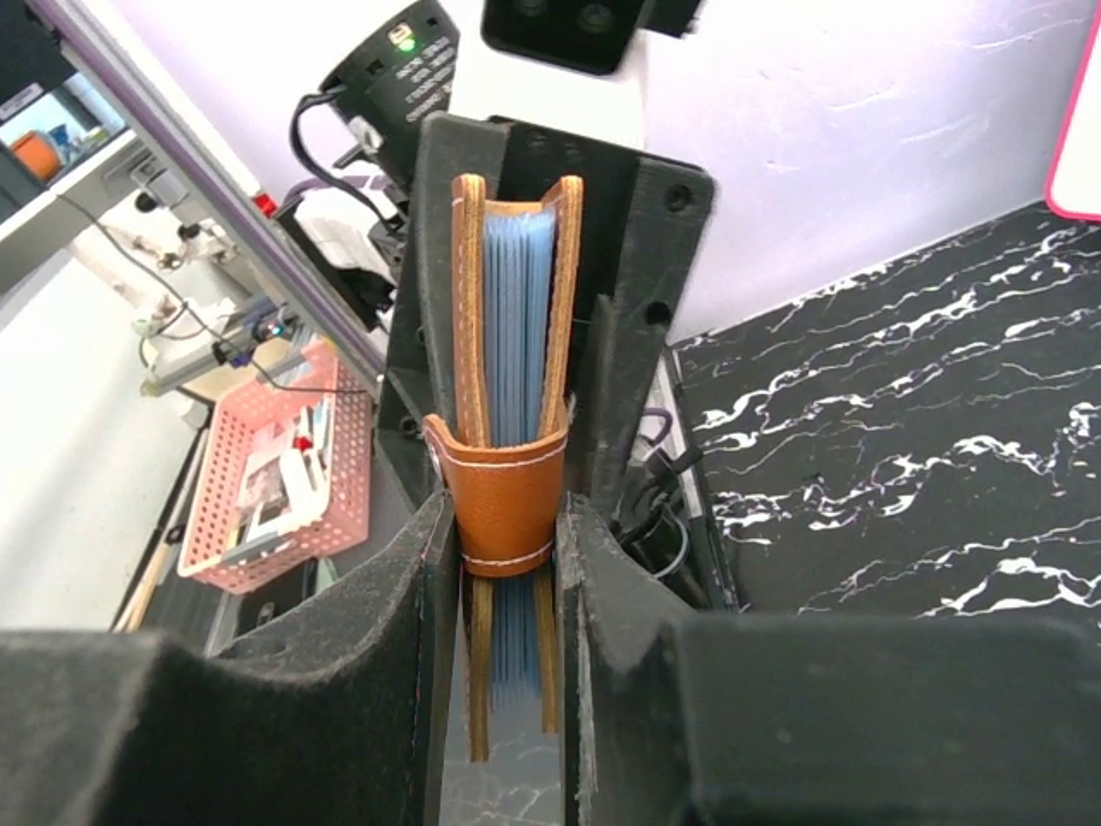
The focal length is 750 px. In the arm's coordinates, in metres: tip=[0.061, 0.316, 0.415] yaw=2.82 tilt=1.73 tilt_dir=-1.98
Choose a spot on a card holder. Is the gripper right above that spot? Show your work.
Card holder: at (499, 499)
Spot straight below the gripper: (507, 508)
Gap right in the image ≈ 0.006 m
Gap up in the image ≈ -0.012 m
Image right, in the arm's axes = (cos(yaw), sin(yaw)) = (cos(2.82), sin(2.82)) = (-0.949, 0.316)
Image up, in the arm's axes = (-sin(yaw), cos(yaw)) = (-0.316, -0.949)
Move = gap right * image right + gap up * image up = 0.006 * (-0.949, 0.316) + (-0.012) * (-0.316, -0.949) = (-0.002, 0.013) m
Target = tip + move = (0.061, 0.316) + (-0.002, 0.013) = (0.059, 0.329) m
Distance to move = sqrt((-0.002)^2 + 0.013^2) = 0.013 m
Lined up (within 0.02 m)? 0.013 < 0.02, so yes
